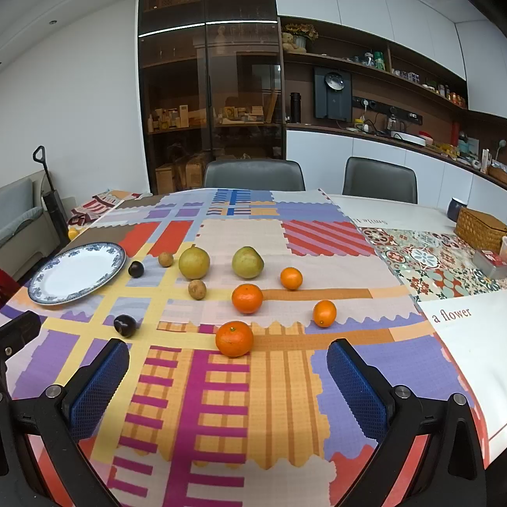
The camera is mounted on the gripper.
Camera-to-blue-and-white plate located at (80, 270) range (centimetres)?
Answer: approx. 41.8 cm
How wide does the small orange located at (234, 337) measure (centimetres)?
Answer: approx. 4.0 cm
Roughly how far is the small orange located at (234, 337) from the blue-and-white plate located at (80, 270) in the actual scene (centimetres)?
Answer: approx. 35.7 cm
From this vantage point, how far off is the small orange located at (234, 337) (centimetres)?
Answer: approx. 24.3 cm
